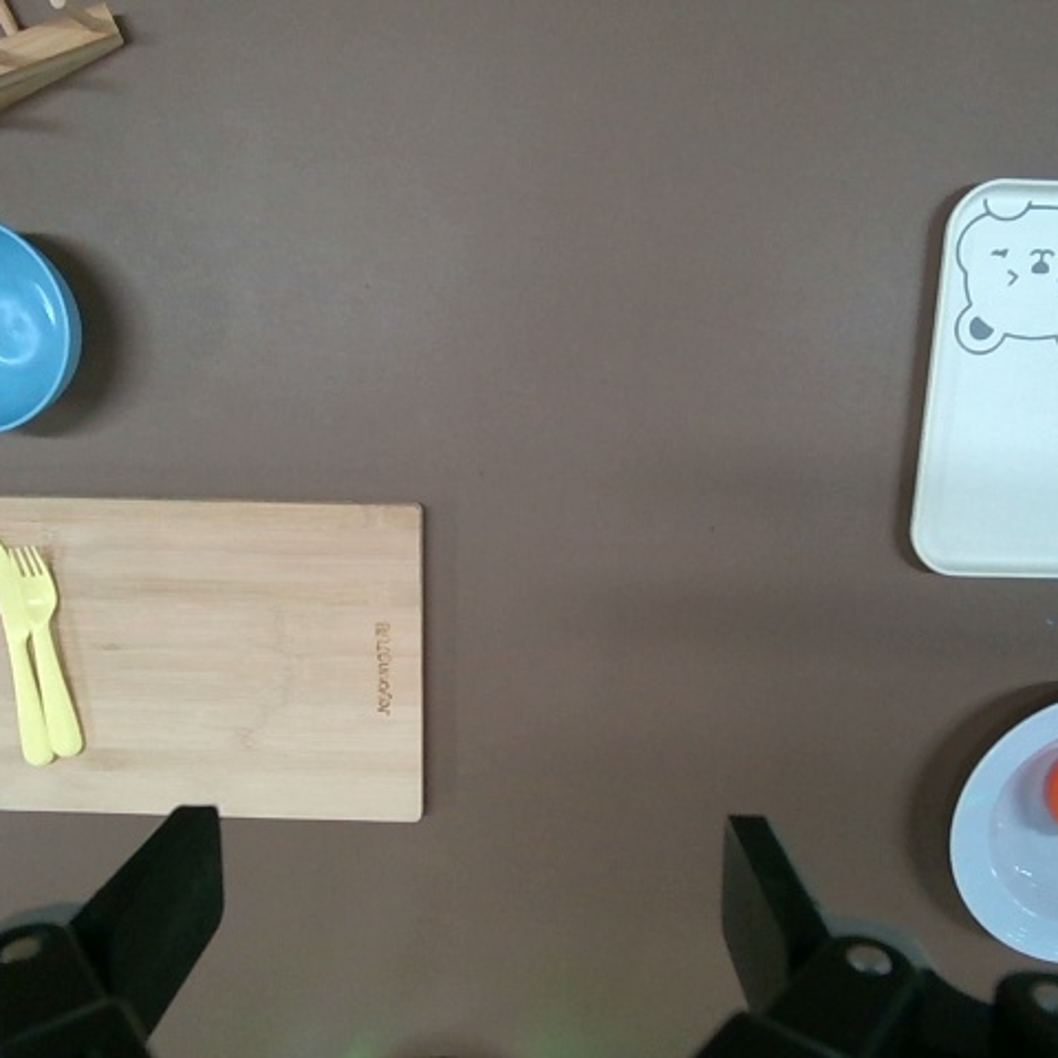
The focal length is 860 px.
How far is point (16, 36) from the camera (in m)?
0.523
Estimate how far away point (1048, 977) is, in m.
0.098
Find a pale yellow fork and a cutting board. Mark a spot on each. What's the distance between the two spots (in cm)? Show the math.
Pale yellow fork: at (38, 585), depth ≈ 59.6 cm
Cutting board: at (243, 638), depth ≈ 60.8 cm
Offset in the image plane ≈ 14.6 cm
Depth offset = 60.8 - 59.6 = 1.2 cm
Distance = √(offset in the image plane² + depth offset²) = √(14.6² + 1.2²) = 14.6 cm
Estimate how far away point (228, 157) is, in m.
0.557
